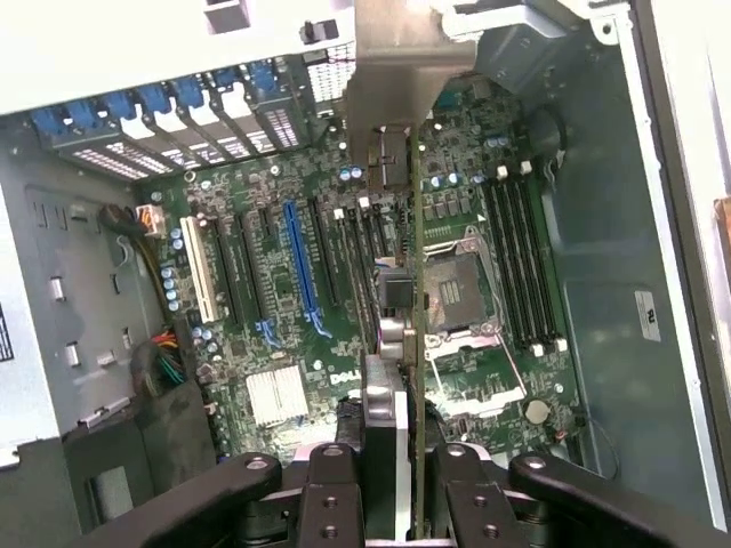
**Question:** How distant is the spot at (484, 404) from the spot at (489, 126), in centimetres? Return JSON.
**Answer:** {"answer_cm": 22.5}

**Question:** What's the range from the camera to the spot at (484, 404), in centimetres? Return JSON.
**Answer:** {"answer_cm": 32.6}

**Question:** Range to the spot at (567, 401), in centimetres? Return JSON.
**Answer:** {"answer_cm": 38.0}

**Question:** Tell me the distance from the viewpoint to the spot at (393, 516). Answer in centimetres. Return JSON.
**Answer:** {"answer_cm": 11.2}

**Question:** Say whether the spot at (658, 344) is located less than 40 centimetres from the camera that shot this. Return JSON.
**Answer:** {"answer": true}

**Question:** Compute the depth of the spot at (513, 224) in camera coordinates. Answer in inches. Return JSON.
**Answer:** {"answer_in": 14.7}

